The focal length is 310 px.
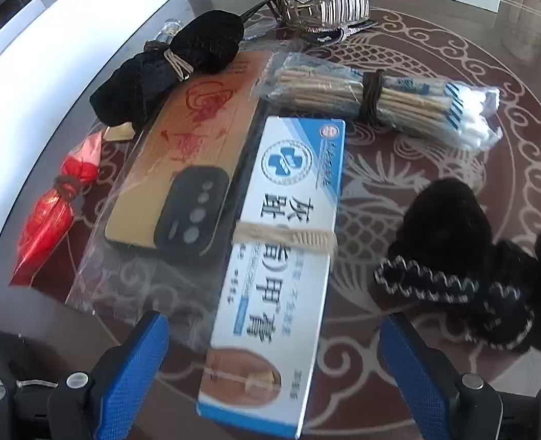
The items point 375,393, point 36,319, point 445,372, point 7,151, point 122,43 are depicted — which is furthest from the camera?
point 122,43

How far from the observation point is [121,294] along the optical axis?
157mm

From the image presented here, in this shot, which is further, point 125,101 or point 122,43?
point 122,43

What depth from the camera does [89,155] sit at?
182 millimetres

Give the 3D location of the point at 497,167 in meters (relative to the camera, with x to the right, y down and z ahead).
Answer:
(0.134, -0.033, 0.149)

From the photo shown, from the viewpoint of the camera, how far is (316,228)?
128 mm

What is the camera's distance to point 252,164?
0.537 feet

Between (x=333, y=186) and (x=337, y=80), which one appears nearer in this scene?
(x=333, y=186)

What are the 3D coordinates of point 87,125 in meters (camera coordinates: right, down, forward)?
(-0.164, -0.086, 0.238)

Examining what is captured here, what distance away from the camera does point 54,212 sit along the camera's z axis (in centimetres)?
16.7

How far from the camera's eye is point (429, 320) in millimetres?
124

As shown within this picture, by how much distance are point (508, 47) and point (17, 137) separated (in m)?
0.457

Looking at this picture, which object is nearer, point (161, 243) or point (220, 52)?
point (161, 243)

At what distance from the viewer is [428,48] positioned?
8.04 inches

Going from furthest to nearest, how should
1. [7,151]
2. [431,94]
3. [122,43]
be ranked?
[122,43]
[7,151]
[431,94]

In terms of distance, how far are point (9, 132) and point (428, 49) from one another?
1.187ft

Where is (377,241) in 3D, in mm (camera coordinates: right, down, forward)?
(51, 10, 145)

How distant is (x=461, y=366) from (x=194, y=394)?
12.3cm

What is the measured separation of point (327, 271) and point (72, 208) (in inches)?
6.80

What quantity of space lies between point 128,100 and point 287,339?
0.553 feet

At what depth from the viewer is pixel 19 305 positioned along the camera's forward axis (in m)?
0.169

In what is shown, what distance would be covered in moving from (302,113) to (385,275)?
0.401 ft

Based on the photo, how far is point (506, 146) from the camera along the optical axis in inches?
6.07
